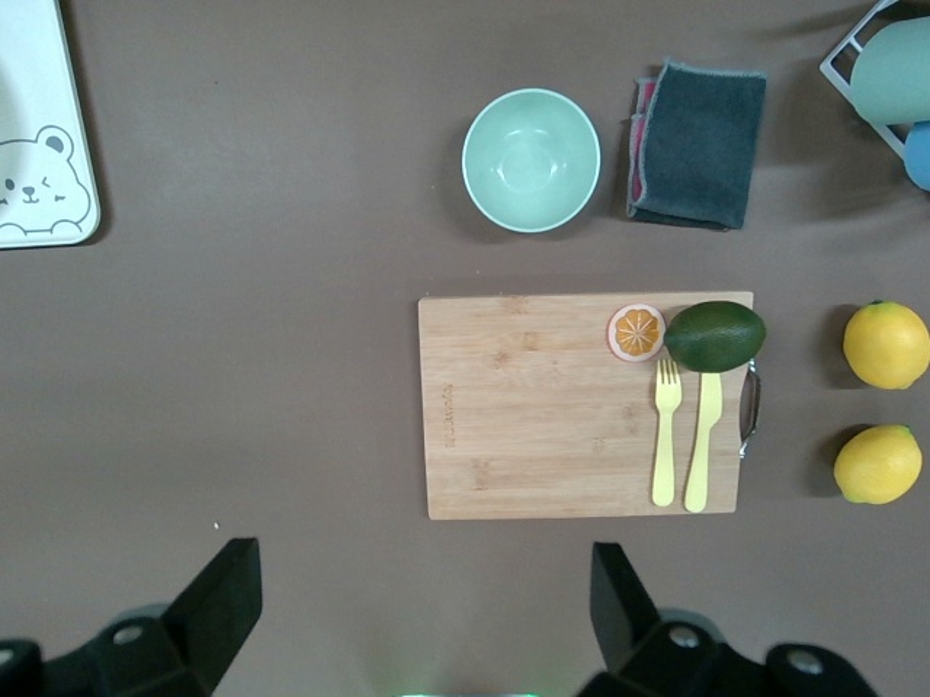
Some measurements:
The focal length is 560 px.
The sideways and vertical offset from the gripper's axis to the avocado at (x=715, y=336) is 232 millimeters to the right and 34 millimeters up.
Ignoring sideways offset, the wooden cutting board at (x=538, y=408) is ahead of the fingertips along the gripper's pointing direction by 405 millimeters.
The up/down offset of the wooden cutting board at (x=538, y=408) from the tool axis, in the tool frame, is 46 millimeters down.
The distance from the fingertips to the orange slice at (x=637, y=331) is 431 millimeters.
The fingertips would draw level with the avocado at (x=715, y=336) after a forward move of 336 millimeters.
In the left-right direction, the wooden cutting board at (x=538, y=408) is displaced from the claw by 86 millimeters to the right.
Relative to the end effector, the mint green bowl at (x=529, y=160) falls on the right.
